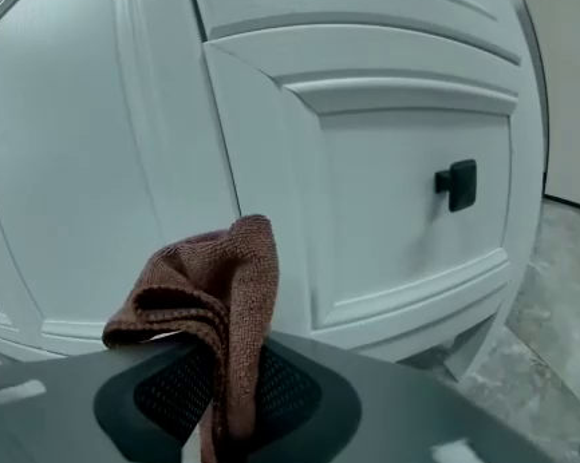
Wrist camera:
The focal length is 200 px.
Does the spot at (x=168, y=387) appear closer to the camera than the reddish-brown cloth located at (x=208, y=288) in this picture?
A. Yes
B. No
A
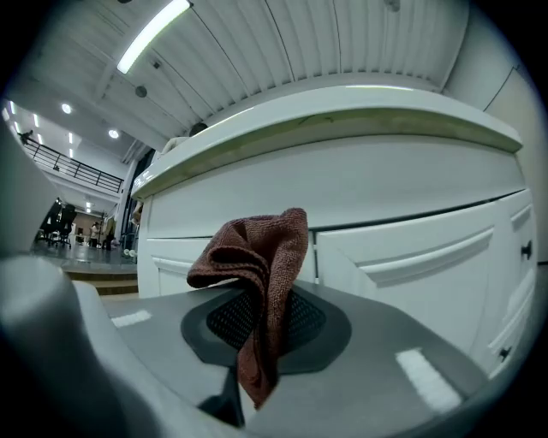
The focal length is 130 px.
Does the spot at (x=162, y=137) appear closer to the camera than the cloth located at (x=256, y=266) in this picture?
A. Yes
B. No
B
